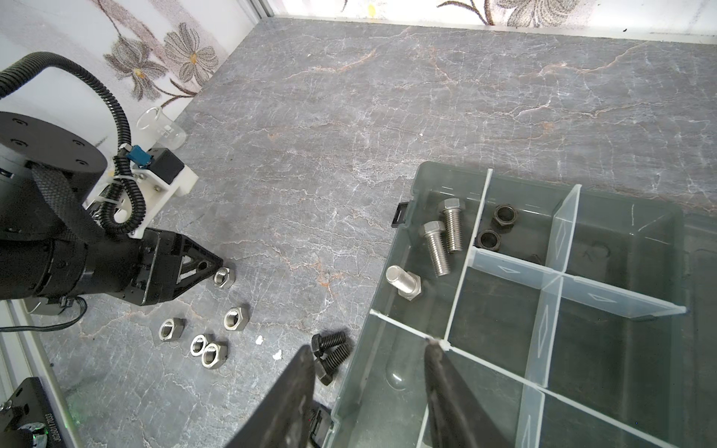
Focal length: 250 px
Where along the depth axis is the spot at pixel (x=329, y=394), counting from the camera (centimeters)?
Looks like 24.6cm.
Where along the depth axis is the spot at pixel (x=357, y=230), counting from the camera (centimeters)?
Looks like 30.7cm.
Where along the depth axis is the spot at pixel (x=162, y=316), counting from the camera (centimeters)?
Looks like 34.7cm.
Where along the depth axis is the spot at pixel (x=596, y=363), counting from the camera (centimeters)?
Looks like 19.6cm.
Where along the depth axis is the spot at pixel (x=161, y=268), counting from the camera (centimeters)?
Looks like 24.4cm.
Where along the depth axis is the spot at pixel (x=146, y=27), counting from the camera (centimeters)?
Looks like 47.7cm.
